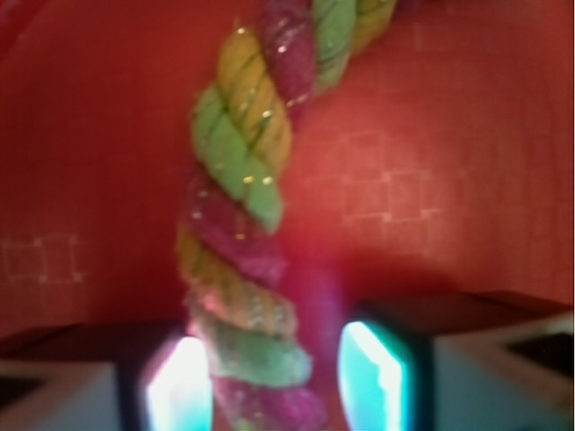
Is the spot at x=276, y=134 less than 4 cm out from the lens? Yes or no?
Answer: No.
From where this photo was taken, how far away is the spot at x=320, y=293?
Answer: 6.1 cm.
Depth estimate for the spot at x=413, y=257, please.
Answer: 6.1 cm.
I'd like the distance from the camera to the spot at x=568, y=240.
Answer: 6.2 cm.
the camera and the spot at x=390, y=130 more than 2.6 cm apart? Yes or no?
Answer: Yes.
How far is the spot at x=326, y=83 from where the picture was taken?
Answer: 5.4 cm.
